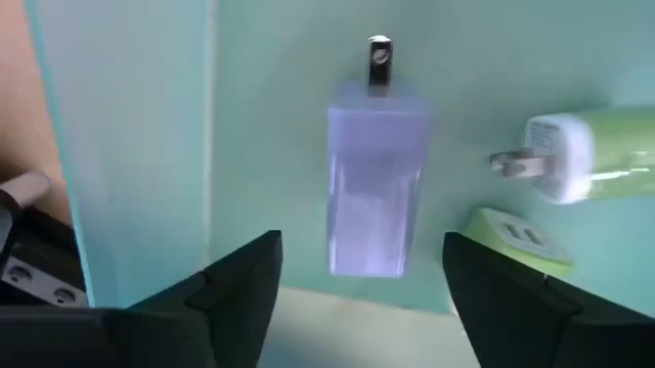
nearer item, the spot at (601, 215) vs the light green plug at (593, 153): The light green plug at (593, 153)
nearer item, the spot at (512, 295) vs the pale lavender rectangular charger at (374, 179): The spot at (512, 295)
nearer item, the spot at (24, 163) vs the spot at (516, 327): The spot at (516, 327)
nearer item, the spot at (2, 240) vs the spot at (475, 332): The spot at (475, 332)
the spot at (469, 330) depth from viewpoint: 8.9 cm
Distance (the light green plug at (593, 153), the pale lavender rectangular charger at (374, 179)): 7.4 cm
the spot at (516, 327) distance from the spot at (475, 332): 1.8 cm
